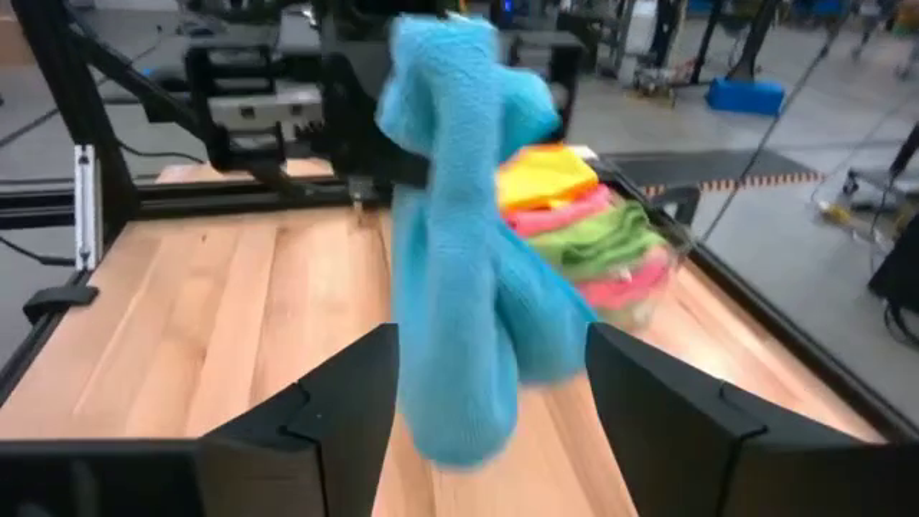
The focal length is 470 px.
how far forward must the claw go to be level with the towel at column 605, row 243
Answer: Something like 328 mm.
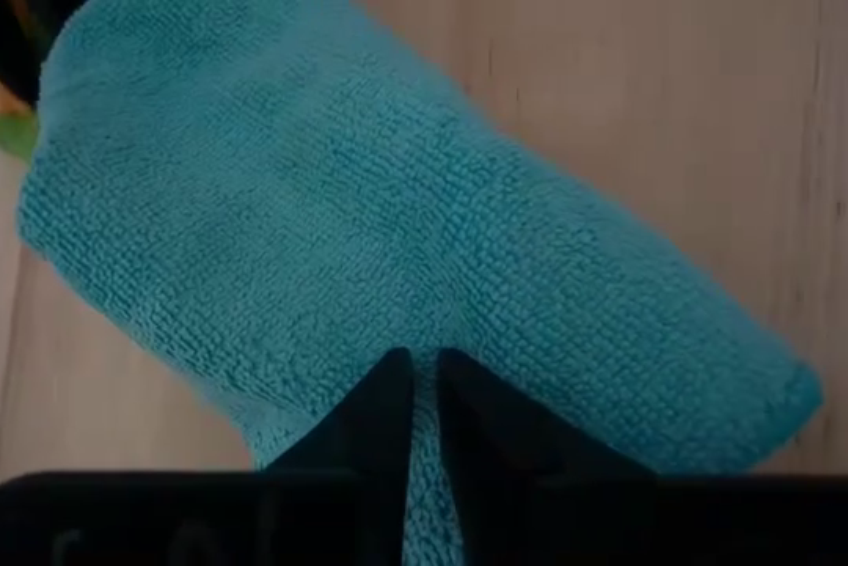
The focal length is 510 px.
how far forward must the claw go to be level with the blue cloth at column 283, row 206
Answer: Something like 29 mm.
